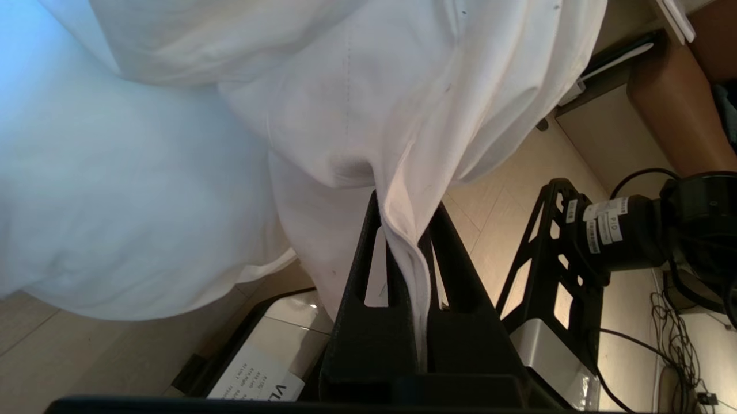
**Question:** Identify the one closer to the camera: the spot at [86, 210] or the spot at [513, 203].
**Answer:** the spot at [86, 210]

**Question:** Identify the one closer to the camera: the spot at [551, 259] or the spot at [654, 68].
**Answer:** the spot at [551, 259]

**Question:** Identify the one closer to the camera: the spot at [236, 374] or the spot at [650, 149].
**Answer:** the spot at [236, 374]

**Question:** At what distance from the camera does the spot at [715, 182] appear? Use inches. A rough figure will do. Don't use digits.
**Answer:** fourteen inches

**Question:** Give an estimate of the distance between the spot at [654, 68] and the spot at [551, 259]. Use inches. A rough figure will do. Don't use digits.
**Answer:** forty-eight inches

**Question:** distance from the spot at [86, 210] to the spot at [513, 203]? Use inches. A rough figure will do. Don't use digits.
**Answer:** fifty-one inches

